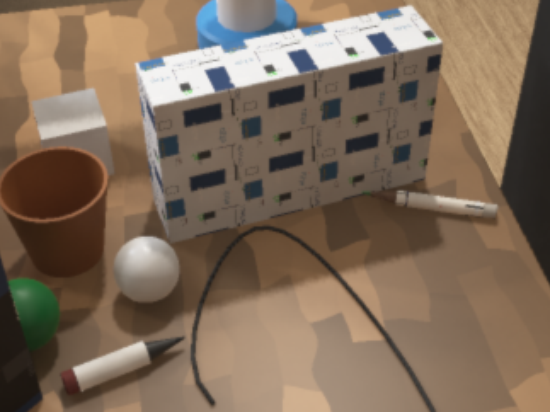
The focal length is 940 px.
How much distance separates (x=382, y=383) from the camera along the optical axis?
2.326 feet

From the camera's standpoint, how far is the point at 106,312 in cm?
75.9

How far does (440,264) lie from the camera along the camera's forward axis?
794mm

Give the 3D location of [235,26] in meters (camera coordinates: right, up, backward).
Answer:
(-0.041, 0.187, -0.978)

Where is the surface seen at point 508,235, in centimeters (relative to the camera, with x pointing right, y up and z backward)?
(20.0, -2.5, -81.7)

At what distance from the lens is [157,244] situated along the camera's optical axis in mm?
744

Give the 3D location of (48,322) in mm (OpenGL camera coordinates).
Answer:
(-170, -87, -706)

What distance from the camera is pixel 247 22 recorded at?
973 millimetres

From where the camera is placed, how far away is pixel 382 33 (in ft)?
2.54

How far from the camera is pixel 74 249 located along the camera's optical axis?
2.487 ft

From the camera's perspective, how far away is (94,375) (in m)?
0.70

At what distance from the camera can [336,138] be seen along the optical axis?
0.79 metres
